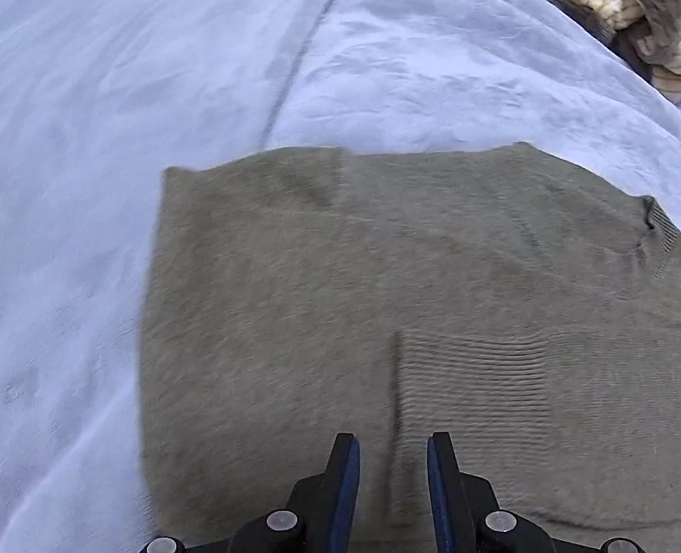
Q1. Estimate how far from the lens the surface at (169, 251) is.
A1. Looks like 6.3 inches.

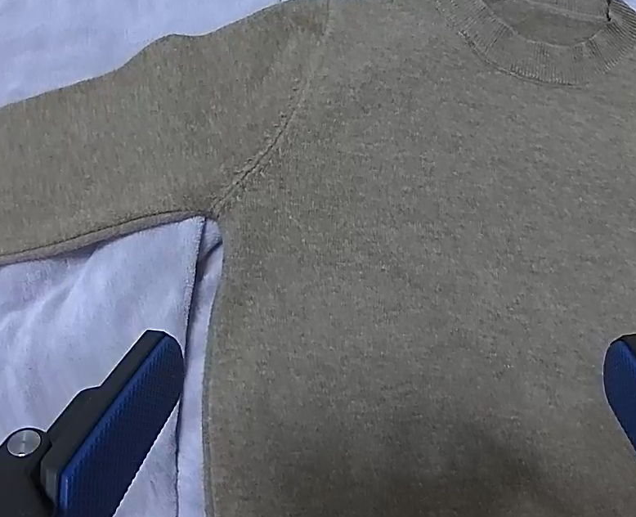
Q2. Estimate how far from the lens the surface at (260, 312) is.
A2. Looks like 12.3 inches.

